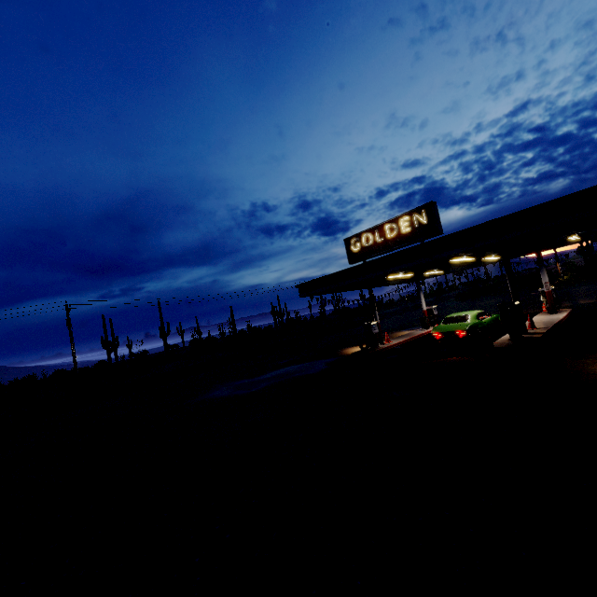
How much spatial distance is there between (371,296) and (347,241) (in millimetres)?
3796

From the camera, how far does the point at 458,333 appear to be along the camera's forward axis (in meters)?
13.5

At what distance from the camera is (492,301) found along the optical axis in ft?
110

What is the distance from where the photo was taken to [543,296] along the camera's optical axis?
17828 millimetres

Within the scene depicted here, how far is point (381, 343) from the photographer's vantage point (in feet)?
60.4

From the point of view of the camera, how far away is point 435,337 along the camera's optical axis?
14242 millimetres

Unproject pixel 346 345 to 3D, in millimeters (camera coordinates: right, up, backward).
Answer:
(3571, -3501, -22188)

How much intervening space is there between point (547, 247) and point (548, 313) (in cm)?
470

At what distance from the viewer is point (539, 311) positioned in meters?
21.3

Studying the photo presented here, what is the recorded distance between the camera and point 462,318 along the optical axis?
1430 centimetres

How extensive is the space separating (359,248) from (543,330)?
9246 millimetres

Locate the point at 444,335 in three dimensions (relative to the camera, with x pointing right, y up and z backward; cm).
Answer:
(682, -172, -1395)

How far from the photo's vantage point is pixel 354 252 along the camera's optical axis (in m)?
17.2

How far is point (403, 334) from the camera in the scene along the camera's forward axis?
76.1 ft

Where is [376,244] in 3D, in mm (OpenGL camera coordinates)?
(4199, 2892, -16094)
